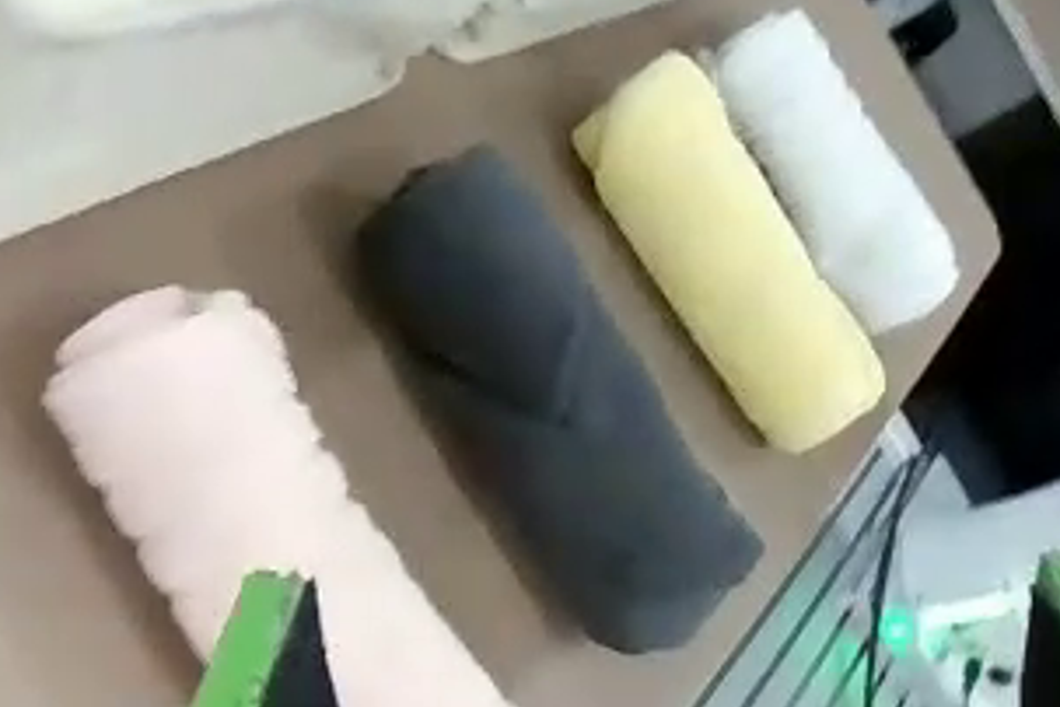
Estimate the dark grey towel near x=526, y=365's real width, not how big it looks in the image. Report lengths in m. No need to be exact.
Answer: Something like 0.08 m.
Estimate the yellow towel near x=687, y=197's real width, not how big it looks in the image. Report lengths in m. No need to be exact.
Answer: Something like 0.07 m.
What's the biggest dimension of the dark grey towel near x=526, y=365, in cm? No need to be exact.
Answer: It measures roughly 21 cm.
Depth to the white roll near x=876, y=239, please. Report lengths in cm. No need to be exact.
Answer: 74 cm or so.
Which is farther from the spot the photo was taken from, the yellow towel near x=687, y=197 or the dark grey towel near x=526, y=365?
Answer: It's the yellow towel.
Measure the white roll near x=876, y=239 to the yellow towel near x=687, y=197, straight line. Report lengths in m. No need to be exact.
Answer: Straight line: 0.17 m.
